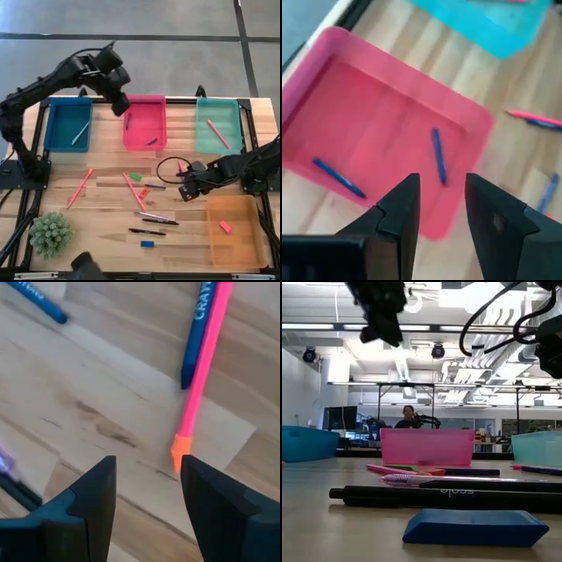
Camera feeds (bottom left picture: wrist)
To get my fingers lined up with the pink pencil at (x=205, y=368), which way and how far do I move sideways? I need it in millimeters. Roughly is fine. -> Right 34 mm
Tell me which way, left or right, the TCP should go for the blue crayon at (x=194, y=336). -> Right
For pointing straight at the blue crayon at (x=194, y=336), is the needed shift up or down in the camera frame? -> Up
Compute the depth of the blue crayon at (x=194, y=336) in camera coordinates. I need it in millimeters. Roughly is fine. -> Around 141 mm
